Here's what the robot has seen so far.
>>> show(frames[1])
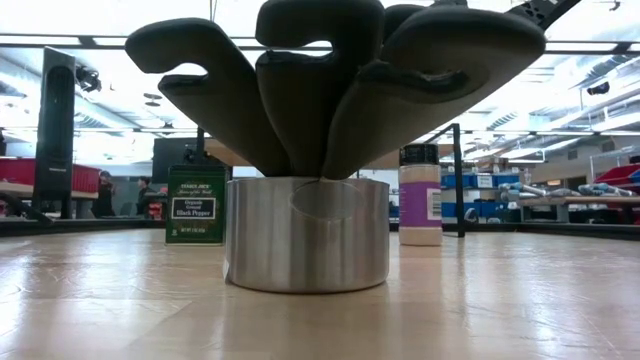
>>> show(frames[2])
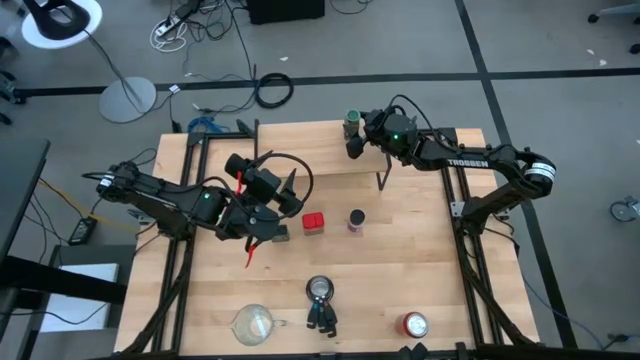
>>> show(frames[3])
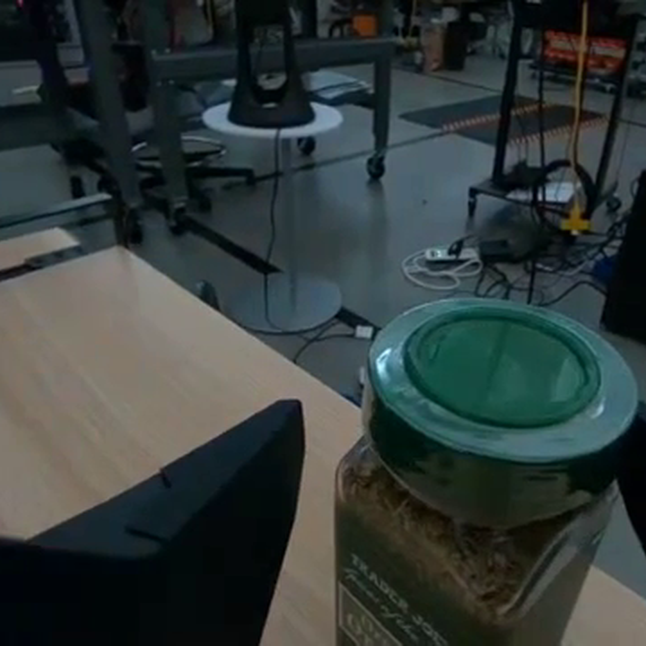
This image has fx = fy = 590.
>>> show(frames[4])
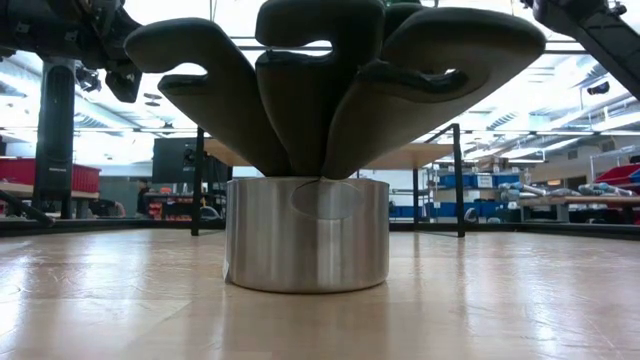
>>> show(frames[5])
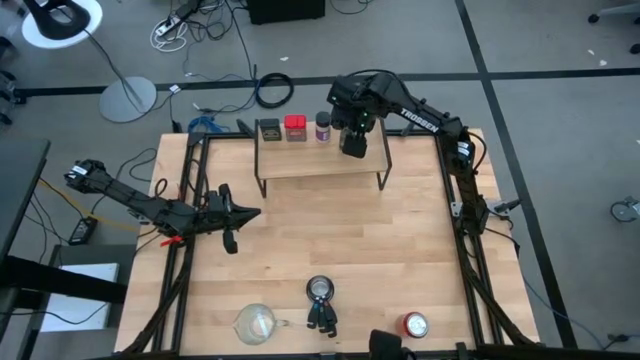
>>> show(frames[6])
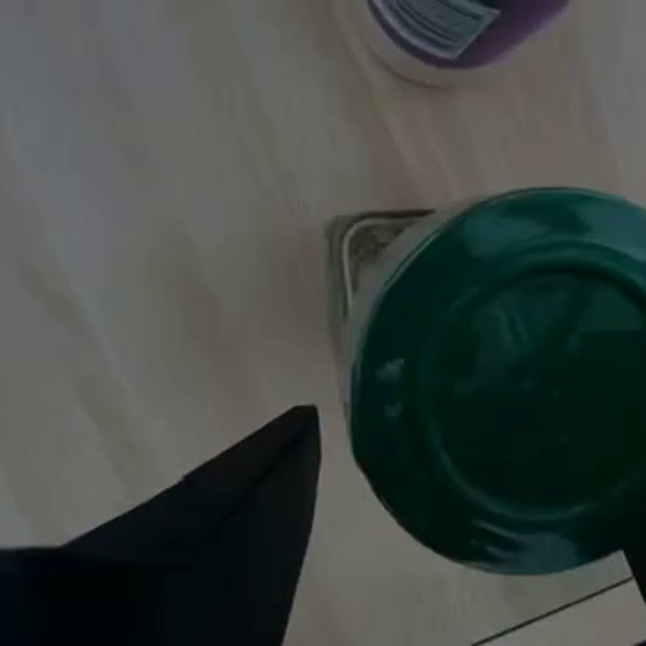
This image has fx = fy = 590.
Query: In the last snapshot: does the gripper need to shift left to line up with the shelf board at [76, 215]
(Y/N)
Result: Y
